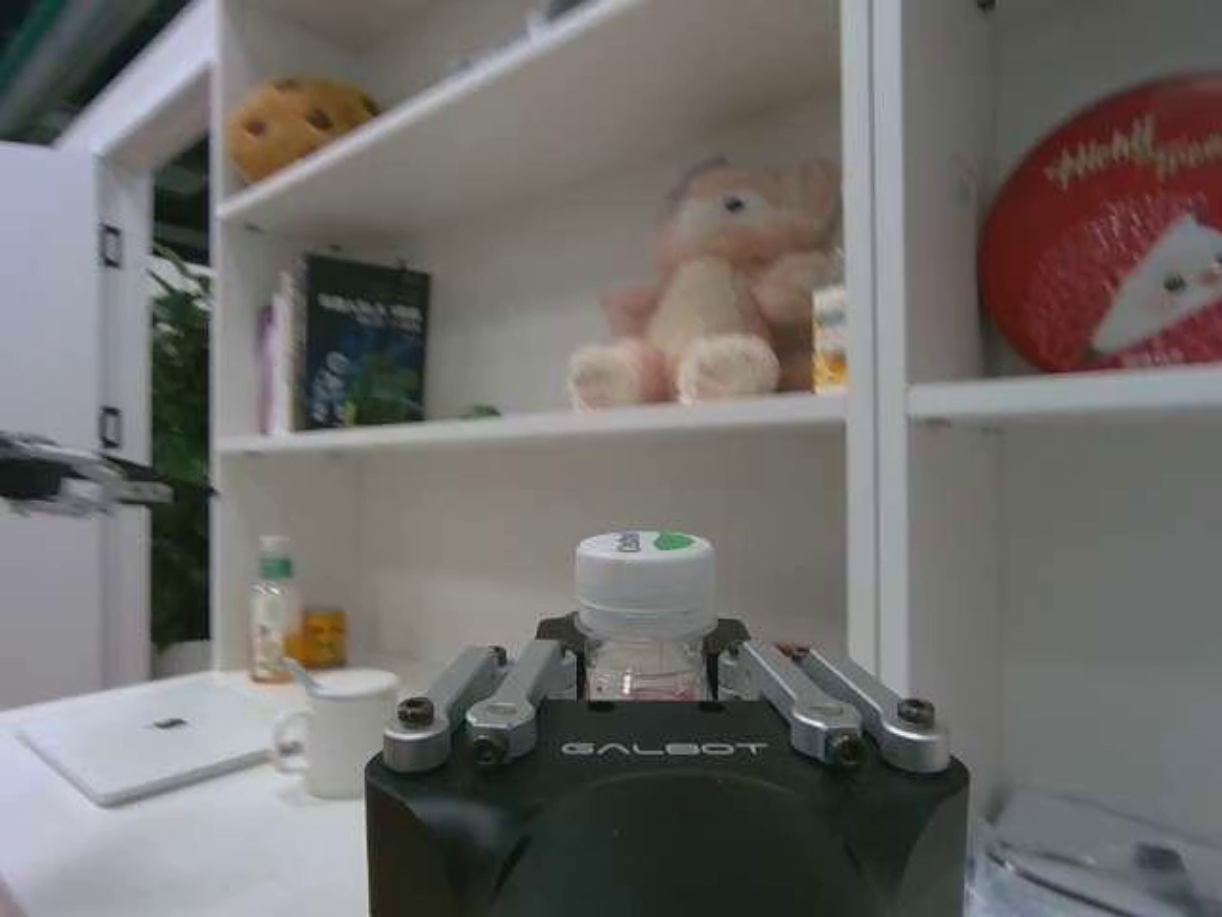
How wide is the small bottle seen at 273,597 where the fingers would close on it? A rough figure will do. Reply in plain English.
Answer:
Just about 0.06 m.
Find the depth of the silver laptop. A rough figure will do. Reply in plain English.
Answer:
Roughly 0.79 m from the viewpoint.
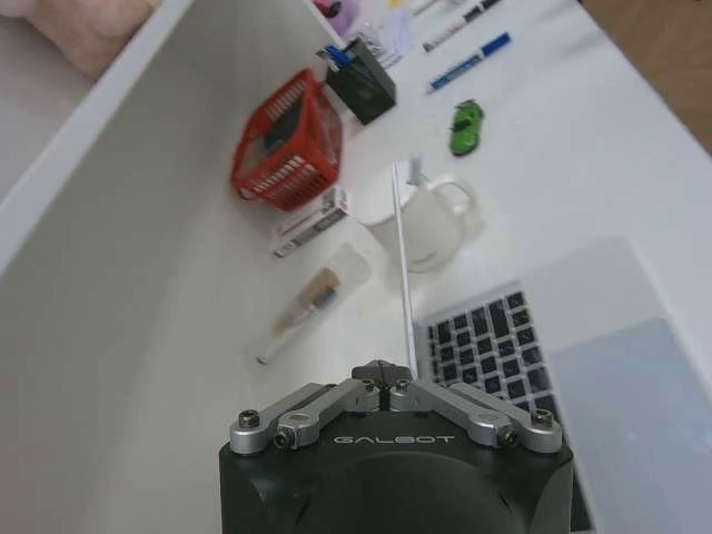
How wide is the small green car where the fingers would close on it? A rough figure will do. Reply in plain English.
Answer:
Just about 0.04 m.
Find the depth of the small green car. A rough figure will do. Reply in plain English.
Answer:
Roughly 0.57 m from the viewpoint.
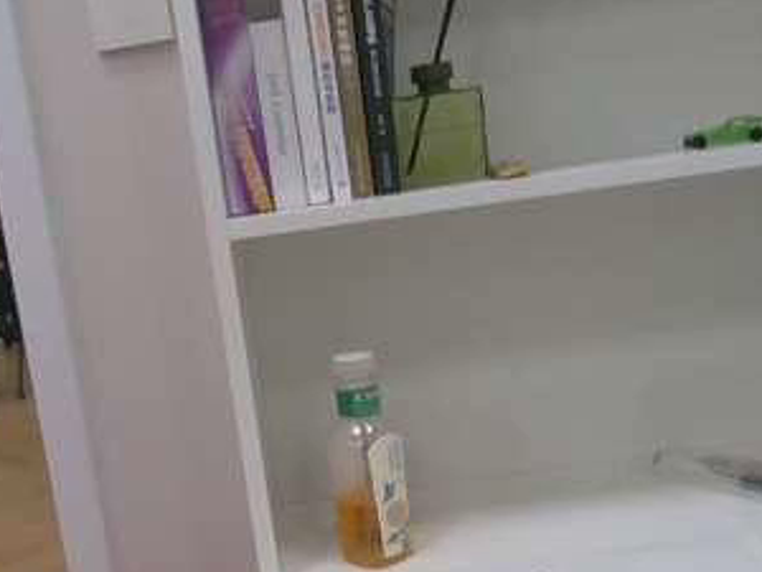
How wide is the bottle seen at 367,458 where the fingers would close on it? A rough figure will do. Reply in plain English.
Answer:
Just about 0.07 m.
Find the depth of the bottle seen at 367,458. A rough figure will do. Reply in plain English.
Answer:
Roughly 0.93 m from the viewpoint.
